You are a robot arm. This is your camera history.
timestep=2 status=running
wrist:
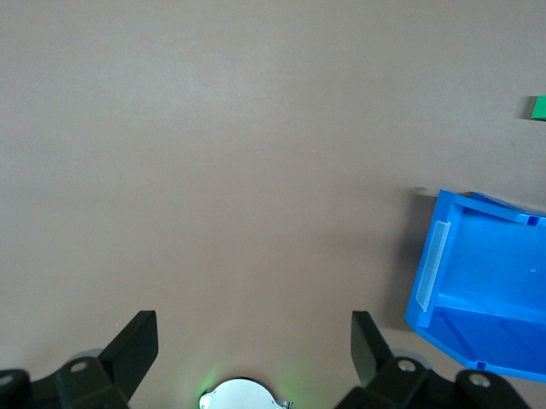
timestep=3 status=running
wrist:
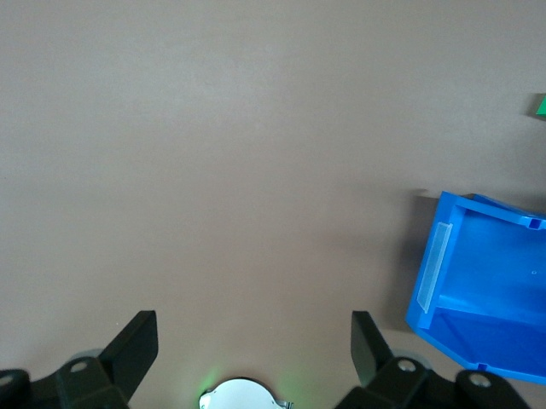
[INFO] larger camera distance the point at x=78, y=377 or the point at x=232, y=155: the point at x=232, y=155
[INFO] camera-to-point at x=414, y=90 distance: 536 millimetres
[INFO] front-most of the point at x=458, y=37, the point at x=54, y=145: the point at x=458, y=37
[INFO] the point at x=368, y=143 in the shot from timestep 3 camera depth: 563 millimetres
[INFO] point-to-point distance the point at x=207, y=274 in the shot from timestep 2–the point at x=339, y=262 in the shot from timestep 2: 255 millimetres
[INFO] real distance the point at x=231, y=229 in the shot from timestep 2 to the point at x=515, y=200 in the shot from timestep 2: 499 millimetres
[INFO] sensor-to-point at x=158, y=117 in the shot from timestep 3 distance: 589 millimetres
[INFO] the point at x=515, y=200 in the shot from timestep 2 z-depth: 559 millimetres
